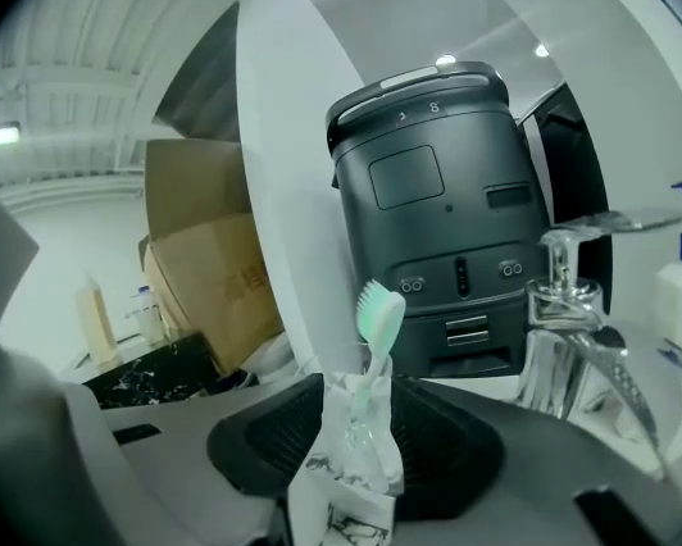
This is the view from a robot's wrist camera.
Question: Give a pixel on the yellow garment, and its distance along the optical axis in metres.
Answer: There isn't a yellow garment in this view.

Question: If I'm looking through this camera, how far away is the dark grey machine seen at 439,228?
Answer: 0.389 metres.

Question: please estimate depth for the spot at 462,182
Answer: 0.349 metres.

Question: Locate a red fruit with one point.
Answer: I can't tell, because I don't see any red fruit.

Question: Can you tell how far the spot at 451,367 is from the camera?
Answer: 0.429 metres.

